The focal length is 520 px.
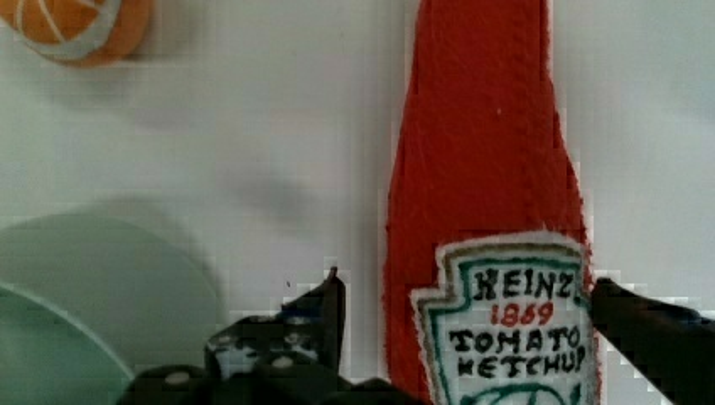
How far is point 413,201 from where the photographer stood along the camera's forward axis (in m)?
0.17

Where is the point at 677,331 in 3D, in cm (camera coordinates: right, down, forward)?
(7.5, 3.2, 12.6)

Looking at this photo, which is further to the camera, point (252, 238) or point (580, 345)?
point (252, 238)

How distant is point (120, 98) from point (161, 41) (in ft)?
0.09

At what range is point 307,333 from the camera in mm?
116

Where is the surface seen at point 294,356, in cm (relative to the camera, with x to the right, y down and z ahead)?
(-1.4, 3.2, 10.3)

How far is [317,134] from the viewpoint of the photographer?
20.6 centimetres

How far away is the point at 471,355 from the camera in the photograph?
15.4cm

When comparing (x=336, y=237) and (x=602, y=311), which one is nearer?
(x=602, y=311)

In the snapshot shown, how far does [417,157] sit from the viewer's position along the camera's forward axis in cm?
16.8

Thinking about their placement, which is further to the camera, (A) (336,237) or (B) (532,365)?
(A) (336,237)

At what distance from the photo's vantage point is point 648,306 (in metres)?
0.14

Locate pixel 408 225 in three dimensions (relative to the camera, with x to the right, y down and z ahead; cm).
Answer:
(1.4, 0.9, 16.5)

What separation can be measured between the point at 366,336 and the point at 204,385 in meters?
0.12

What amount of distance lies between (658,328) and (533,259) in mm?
36

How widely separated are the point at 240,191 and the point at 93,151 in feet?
0.20

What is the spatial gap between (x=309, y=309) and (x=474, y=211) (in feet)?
0.20

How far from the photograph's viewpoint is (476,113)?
165 mm

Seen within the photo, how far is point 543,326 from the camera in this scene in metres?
0.15

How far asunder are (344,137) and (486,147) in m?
0.07

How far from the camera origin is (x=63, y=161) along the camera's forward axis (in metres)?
0.21
